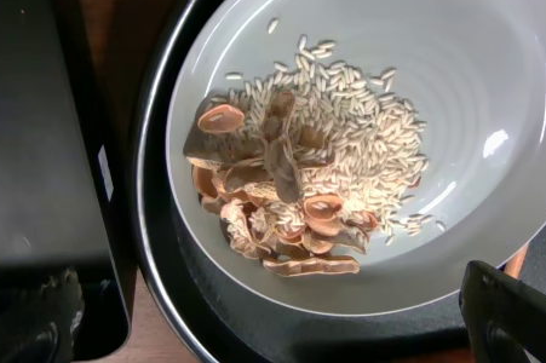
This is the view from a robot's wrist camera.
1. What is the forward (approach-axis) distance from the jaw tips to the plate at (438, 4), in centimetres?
Around 10.3 centimetres.
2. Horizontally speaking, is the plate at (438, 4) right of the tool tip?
Yep.
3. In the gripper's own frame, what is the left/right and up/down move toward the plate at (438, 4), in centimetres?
6.9 centimetres right; 5.4 centimetres up.
